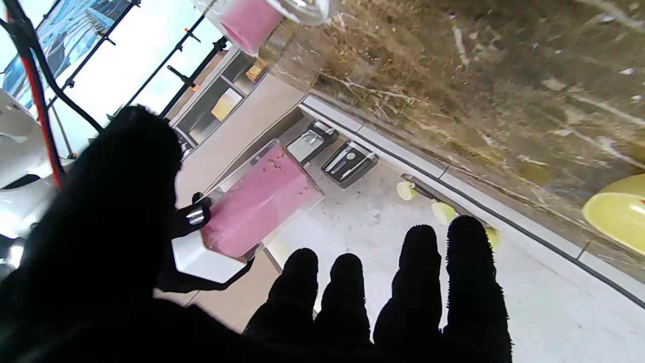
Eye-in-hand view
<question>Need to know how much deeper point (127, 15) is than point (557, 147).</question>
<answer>Approx. 1731 millimetres.</answer>
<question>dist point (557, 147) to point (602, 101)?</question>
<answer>Approx. 80 millimetres.</answer>
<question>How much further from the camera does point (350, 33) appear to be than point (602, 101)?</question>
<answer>Approx. 129 millimetres.</answer>
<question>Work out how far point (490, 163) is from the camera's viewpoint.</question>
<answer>Approx. 371 millimetres.</answer>
